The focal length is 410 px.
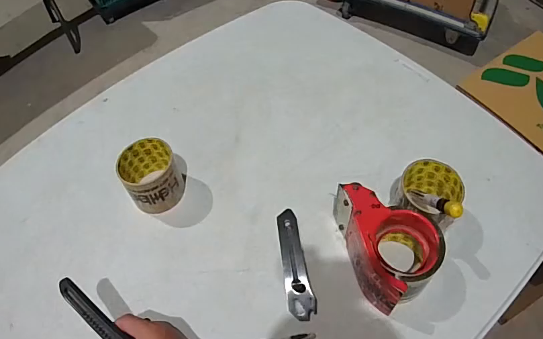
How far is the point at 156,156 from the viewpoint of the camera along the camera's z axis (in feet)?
1.92

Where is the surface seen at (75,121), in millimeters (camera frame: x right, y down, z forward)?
(-365, -103, 711)

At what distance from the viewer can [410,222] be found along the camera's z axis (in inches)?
17.37

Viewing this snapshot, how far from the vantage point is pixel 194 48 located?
817 millimetres

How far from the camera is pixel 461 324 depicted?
434mm

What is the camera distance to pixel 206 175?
0.60 metres

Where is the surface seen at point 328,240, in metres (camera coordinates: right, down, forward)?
(0.073, 0.090, 0.520)

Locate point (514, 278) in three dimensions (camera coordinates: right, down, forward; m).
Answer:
(0.322, 0.132, 0.463)

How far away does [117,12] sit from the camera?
7.919ft

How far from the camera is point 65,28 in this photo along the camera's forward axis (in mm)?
2298

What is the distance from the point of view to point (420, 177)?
52.7cm

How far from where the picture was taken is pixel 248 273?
500mm
